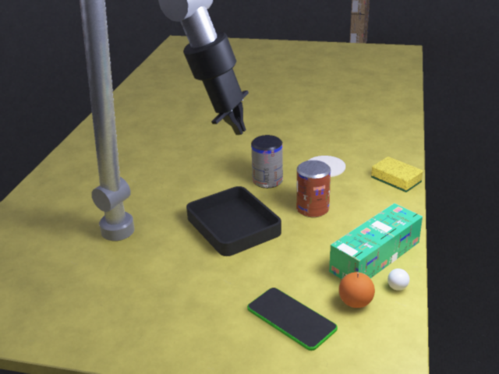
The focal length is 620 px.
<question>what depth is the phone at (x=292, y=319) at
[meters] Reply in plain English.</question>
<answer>Close to 1.1 m.</answer>
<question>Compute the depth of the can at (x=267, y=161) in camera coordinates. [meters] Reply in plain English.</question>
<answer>Somewhere near 1.4 m.</answer>
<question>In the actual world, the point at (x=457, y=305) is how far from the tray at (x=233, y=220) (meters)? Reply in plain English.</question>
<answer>The distance is about 1.0 m.</answer>
